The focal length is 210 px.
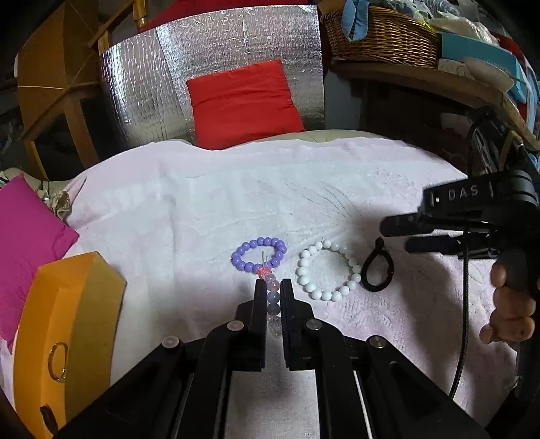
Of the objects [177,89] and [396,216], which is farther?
[177,89]

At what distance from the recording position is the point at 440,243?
149 mm

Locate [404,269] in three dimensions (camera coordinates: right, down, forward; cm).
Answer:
(14.6, 4.0, 18.8)

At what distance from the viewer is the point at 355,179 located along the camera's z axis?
328 mm

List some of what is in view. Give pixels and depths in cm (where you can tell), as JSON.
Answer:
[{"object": "pale pink towel", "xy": [189, 216], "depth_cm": 30.7}, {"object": "pink-and-clear bead bracelet", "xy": [272, 297]}]

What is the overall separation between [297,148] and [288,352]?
460 mm

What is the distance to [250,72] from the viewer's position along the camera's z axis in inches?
26.08

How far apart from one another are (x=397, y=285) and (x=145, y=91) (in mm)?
1069

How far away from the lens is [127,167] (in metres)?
0.456

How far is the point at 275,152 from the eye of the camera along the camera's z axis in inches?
17.89

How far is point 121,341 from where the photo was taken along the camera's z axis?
16.3cm

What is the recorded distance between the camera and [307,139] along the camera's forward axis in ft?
1.853

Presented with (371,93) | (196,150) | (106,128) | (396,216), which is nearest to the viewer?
(396,216)

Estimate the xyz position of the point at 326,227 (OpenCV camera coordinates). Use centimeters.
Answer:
(6.9, -0.5, 24.8)

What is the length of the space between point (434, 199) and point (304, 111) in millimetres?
954

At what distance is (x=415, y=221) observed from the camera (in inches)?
5.29

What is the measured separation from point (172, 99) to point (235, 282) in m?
0.906

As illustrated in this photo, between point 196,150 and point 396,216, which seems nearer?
point 396,216
